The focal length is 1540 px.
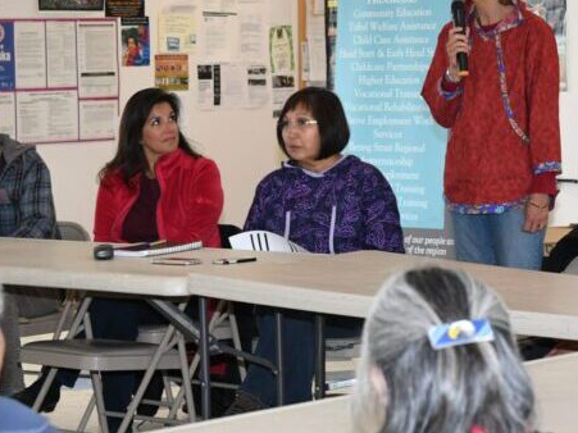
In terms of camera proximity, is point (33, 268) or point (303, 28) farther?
point (303, 28)

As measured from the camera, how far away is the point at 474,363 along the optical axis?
1676 mm

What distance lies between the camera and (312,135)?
5242mm

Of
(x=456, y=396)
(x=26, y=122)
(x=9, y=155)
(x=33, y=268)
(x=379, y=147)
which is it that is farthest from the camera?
(x=26, y=122)

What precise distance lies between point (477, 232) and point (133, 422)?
4.57 feet

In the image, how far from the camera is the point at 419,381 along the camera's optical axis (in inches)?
65.8

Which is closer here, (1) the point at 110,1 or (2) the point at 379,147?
(2) the point at 379,147

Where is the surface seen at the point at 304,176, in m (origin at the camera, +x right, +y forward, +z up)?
(0.05, 5.30, 0.14)

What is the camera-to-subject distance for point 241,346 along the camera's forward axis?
5.45 m

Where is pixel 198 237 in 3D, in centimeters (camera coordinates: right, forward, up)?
(-32, 553, -8)

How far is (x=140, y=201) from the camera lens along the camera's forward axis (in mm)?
5688

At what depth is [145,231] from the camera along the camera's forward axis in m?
5.66

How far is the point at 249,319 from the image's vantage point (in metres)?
5.47

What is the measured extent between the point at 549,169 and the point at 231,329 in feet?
4.00

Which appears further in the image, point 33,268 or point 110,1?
point 110,1

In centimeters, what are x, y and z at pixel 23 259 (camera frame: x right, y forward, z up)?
(-83, 492, -13)

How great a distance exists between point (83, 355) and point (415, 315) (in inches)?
130

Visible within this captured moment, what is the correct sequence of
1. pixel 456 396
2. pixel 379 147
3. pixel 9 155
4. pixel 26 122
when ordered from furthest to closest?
pixel 26 122, pixel 379 147, pixel 9 155, pixel 456 396

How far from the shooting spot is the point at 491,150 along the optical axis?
536cm

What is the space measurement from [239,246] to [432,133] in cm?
189

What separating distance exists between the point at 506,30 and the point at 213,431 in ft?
9.82

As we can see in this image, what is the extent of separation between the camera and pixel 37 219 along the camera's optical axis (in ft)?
19.0

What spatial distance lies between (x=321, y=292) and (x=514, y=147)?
1551 mm
